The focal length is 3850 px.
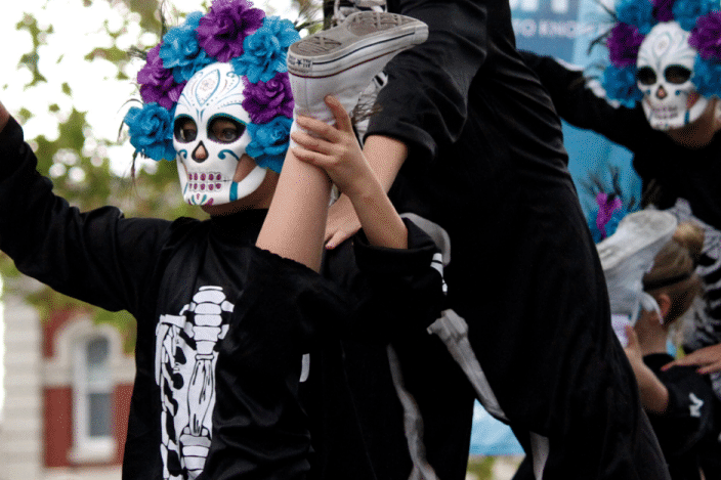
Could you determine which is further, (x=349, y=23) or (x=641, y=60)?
(x=641, y=60)

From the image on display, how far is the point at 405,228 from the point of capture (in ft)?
24.3

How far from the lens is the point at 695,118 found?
36.5ft

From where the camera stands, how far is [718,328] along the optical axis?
38.1 ft

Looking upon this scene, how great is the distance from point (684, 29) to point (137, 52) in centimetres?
277

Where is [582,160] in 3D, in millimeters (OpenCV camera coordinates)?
(832, -300, 14469)

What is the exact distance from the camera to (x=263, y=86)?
8244 mm

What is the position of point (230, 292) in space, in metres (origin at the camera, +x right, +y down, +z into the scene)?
(-0.27, 0.11, 8.04)

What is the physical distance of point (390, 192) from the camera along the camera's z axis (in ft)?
27.4

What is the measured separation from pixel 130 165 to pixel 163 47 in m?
0.34

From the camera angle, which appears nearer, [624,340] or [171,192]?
[624,340]

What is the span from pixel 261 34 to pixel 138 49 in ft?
1.99

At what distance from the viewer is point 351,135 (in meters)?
7.17

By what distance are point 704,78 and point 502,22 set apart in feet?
8.02

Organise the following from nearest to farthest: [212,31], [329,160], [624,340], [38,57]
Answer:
[329,160]
[212,31]
[624,340]
[38,57]

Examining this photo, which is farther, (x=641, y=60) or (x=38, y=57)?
(x=38, y=57)

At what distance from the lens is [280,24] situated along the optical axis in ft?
28.0

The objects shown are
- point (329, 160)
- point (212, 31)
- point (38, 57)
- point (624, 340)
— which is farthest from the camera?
point (38, 57)

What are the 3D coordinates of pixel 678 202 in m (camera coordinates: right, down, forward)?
(0.93, -0.11, 11.28)

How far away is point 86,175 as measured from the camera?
924 inches

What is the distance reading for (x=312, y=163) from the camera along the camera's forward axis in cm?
718

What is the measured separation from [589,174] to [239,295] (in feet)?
15.0

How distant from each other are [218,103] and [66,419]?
50.9m
